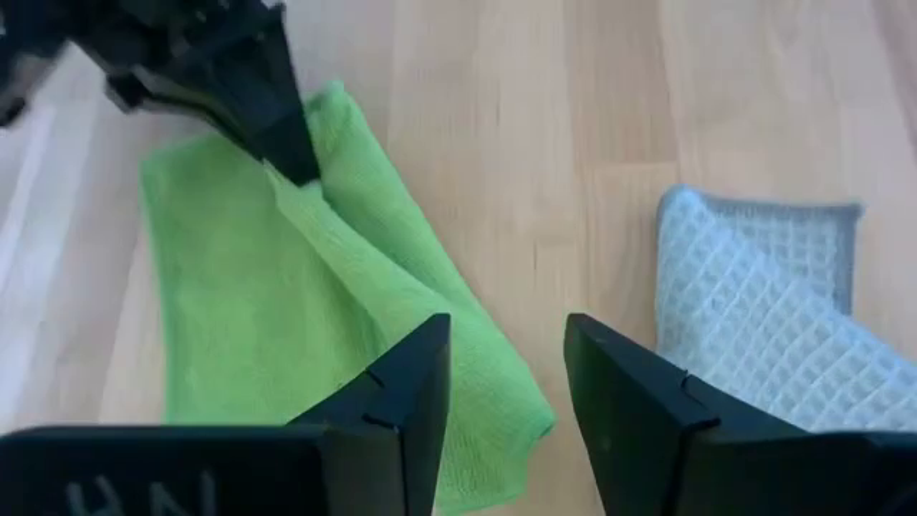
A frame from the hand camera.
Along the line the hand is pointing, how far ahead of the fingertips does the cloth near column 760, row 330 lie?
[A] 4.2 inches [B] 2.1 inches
[B] 2.1 inches
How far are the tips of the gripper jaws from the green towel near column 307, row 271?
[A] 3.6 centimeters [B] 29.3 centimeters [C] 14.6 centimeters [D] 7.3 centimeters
[C] 14.6 centimeters
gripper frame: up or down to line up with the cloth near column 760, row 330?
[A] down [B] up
[A] down
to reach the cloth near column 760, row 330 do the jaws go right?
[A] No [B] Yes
[B] Yes
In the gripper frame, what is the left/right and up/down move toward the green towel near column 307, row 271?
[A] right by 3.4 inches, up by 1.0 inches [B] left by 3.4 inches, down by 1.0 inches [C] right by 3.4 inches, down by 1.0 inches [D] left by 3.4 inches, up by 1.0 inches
[B] left by 3.4 inches, down by 1.0 inches
